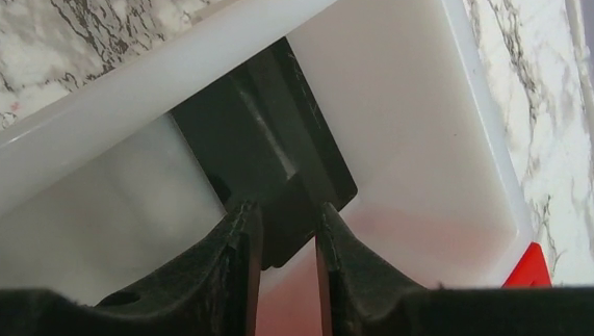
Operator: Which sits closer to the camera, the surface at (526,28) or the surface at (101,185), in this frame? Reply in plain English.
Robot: Of the surface at (526,28) and the surface at (101,185), nearest the camera position is the surface at (101,185).
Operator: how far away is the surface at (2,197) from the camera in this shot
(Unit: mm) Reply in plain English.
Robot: Relative to the camera, the surface at (2,197) sits at a depth of 67 millimeters.
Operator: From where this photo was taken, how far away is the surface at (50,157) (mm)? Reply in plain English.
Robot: The surface at (50,157) has a depth from the camera of 70 millimeters.
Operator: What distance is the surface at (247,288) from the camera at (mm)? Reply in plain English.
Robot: The distance from the camera to the surface at (247,288) is 111 millimeters.
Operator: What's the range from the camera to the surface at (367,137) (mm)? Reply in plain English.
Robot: From the lens, the surface at (367,137) is about 179 millimeters away.
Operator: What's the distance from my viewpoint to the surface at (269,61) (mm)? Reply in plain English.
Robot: The distance between the lens and the surface at (269,61) is 176 millimeters.
